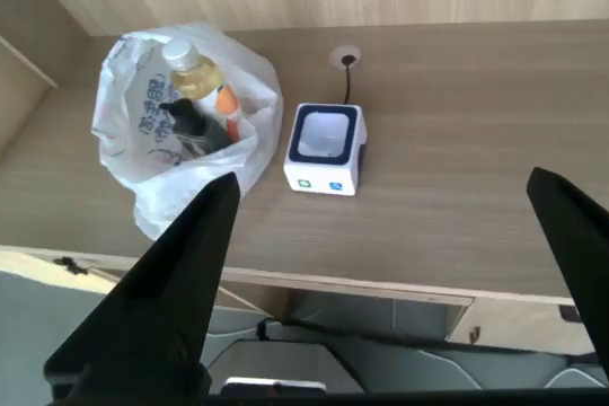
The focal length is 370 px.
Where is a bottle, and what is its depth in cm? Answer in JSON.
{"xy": [197, 77], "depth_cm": 46.1}
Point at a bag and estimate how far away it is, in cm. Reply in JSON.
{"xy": [140, 147], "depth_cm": 56.7}
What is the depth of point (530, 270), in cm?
44.1
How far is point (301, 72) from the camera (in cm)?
64.9
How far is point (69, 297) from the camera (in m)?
1.36
